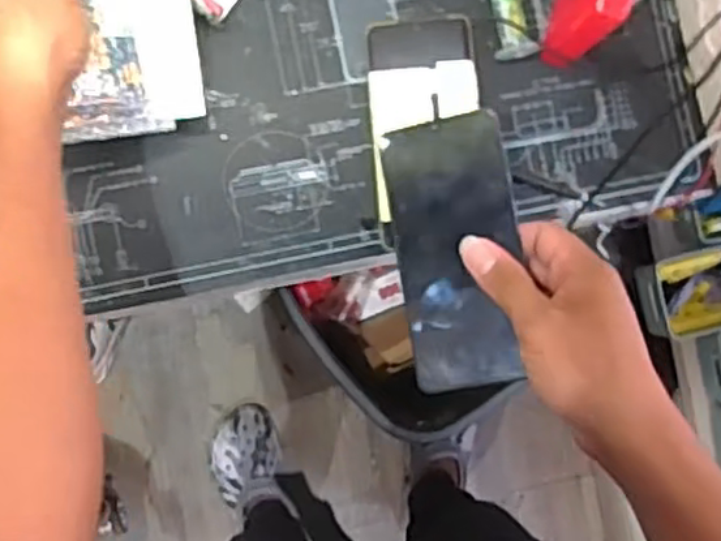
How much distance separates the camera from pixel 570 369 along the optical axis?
0.423m

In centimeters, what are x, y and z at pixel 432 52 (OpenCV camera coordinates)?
(5.0, -15.2, 58.6)

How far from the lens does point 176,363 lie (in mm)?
1329

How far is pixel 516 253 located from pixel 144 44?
271 mm

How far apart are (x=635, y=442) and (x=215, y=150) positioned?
0.337 m

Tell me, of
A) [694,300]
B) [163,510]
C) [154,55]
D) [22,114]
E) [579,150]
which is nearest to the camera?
[22,114]

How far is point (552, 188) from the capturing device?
0.602 m

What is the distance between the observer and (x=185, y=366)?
4.359ft

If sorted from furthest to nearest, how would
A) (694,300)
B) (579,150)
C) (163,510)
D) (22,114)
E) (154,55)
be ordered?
1. (163,510)
2. (694,300)
3. (579,150)
4. (154,55)
5. (22,114)

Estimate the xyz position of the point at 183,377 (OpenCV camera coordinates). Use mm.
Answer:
(-283, 171, 1328)

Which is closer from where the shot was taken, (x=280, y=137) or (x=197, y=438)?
(x=280, y=137)

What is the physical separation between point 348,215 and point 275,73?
0.369ft

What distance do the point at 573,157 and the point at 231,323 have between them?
820 mm

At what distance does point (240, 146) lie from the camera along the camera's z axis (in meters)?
0.586

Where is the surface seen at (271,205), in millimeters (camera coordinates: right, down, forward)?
(-62, -46, 586)

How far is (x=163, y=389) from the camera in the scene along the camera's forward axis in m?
1.326

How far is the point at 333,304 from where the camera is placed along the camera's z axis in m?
1.151

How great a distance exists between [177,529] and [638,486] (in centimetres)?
103.3

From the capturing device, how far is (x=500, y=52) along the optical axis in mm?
604

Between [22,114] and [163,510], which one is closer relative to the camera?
[22,114]

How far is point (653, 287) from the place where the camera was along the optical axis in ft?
3.460

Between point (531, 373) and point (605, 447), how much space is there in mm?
52

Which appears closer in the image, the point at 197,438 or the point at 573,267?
the point at 573,267
